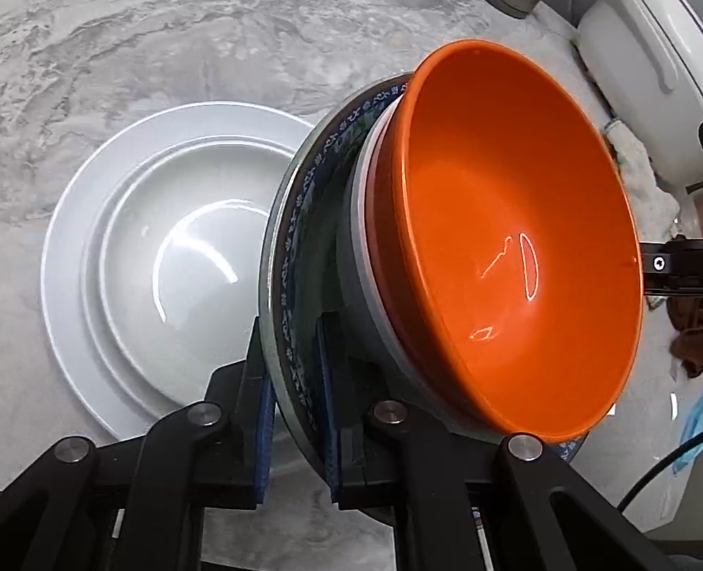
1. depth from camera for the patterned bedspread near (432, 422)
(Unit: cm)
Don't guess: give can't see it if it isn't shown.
can't see it
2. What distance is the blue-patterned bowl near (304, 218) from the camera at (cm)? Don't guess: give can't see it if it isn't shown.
10.7 cm
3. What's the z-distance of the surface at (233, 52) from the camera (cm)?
29.0 cm
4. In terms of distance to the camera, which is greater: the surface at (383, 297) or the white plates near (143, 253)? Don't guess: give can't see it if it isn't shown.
The white plates near (143, 253)
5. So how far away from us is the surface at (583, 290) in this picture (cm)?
14.4 cm
